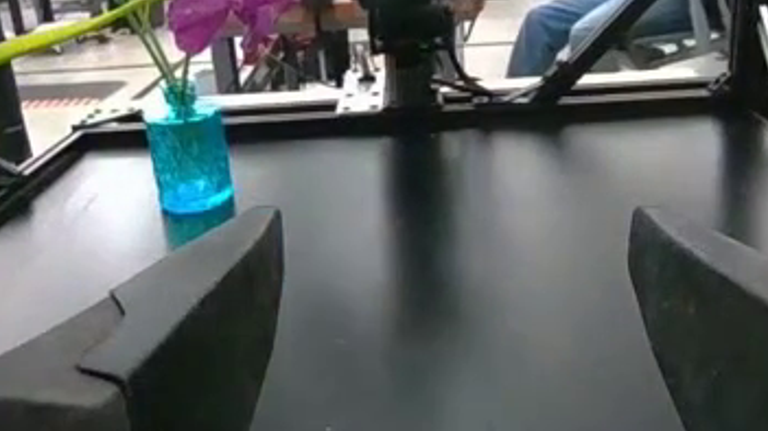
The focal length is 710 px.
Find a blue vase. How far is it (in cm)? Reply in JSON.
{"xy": [189, 149], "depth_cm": 58.5}
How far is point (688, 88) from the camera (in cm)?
79.3
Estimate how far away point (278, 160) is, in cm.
71.2
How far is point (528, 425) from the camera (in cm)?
34.6
